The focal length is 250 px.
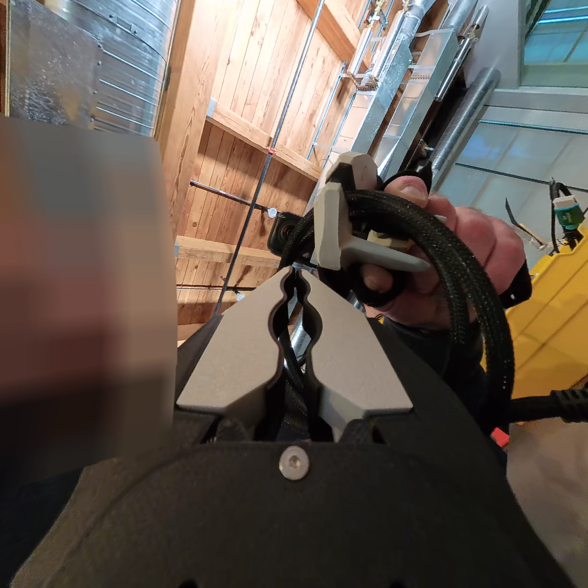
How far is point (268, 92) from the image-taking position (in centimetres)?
251.0

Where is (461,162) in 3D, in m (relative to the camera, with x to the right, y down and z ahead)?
(3.063, -2.401, 4.515)

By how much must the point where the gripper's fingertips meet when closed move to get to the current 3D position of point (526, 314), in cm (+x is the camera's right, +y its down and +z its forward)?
(30.6, 4.2, 17.3)

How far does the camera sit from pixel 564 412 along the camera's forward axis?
3.39 inches

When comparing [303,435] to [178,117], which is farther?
[178,117]

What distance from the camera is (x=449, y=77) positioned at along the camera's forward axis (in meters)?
3.104

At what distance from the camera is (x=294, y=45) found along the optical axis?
2.434 metres

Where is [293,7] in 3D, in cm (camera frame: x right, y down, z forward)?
(-0.4, -262.4, 226.0)

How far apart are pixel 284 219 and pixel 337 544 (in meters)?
0.233

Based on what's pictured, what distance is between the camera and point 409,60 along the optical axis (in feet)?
8.673

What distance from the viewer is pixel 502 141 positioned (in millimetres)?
4129

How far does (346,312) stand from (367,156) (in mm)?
76

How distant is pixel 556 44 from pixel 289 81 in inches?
163.86

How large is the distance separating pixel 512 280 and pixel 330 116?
12.286 ft

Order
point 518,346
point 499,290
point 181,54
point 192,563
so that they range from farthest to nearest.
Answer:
point 181,54 → point 518,346 → point 499,290 → point 192,563

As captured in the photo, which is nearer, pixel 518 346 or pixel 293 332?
pixel 518 346

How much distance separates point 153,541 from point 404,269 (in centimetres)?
13.8

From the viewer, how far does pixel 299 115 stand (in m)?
2.849

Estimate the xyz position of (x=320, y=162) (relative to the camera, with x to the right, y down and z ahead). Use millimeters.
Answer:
(370, -1819, 3404)

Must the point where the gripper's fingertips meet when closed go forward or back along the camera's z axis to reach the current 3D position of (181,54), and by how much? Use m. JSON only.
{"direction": "forward", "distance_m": 1.431}

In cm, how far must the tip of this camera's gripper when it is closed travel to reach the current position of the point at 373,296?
5.2

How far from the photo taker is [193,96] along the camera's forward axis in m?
1.694

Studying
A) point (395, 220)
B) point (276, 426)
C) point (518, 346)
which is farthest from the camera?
point (518, 346)

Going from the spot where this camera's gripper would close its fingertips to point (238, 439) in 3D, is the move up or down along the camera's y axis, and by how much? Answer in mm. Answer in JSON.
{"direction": "down", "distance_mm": 48}

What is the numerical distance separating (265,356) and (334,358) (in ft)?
0.071

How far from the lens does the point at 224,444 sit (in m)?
0.052

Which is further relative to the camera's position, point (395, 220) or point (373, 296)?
point (373, 296)
